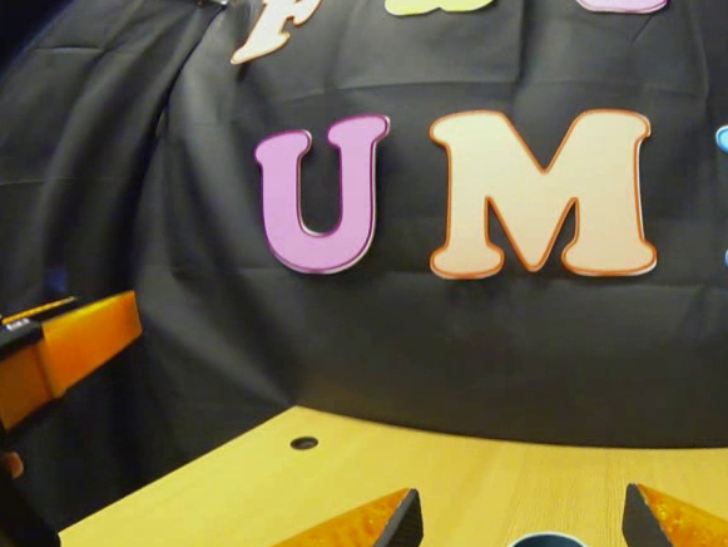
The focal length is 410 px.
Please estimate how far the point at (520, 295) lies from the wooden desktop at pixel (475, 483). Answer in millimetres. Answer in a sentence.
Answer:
The actual distance between the point at (520, 295) and the wooden desktop at pixel (475, 483) is close to 346 millimetres.
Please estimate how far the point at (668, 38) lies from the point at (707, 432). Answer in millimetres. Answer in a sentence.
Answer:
The actual distance between the point at (668, 38) and the point at (707, 432) is close to 825 millimetres.
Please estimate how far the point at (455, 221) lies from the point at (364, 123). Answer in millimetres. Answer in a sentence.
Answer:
The actual distance between the point at (455, 221) and the point at (364, 123) is close to 262 millimetres.
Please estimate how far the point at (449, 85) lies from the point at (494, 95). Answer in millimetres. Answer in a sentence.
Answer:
The actual distance between the point at (449, 85) and the point at (494, 95) is close to 83 millimetres.
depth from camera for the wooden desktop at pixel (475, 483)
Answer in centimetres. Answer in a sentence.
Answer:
The range from the camera to the wooden desktop at pixel (475, 483) is 51.1 centimetres.
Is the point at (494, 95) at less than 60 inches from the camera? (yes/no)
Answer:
Yes
